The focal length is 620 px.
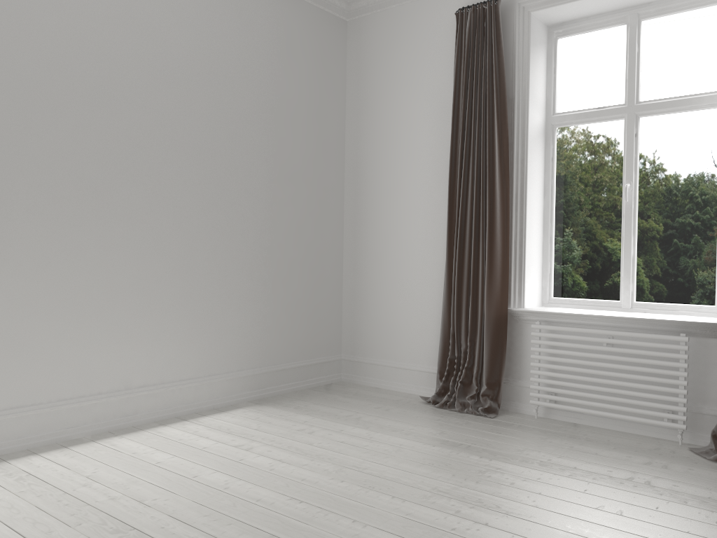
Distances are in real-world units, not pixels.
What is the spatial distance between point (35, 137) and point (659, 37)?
3657 millimetres

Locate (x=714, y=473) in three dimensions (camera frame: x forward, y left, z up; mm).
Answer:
(2924, -1677, -964)

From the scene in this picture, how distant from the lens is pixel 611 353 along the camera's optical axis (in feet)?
12.1

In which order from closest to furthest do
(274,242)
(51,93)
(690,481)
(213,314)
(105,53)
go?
(690,481) < (51,93) < (105,53) < (213,314) < (274,242)

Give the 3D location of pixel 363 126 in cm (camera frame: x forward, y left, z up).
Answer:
(488, -4, 112)

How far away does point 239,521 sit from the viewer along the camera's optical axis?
2.31 meters

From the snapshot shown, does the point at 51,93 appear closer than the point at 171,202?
Yes

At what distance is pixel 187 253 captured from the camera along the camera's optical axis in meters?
3.85

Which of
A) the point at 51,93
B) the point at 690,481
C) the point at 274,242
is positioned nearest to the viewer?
the point at 690,481

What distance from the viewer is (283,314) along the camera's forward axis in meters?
4.51

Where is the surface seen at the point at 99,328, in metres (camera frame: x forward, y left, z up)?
(3.42, 1.43, -0.33)

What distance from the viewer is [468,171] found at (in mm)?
4174

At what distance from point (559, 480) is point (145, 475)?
186 centimetres

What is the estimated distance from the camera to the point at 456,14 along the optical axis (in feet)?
14.0

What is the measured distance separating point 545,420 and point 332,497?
5.97 feet

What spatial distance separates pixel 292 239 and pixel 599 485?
2.66m

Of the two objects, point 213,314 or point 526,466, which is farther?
point 213,314

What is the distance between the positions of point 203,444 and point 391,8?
3.41 meters

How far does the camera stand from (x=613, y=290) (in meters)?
4.03

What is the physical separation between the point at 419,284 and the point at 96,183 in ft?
7.48

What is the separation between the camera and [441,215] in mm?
4432

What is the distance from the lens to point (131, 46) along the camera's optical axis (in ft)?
11.6

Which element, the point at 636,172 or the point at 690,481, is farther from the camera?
the point at 636,172
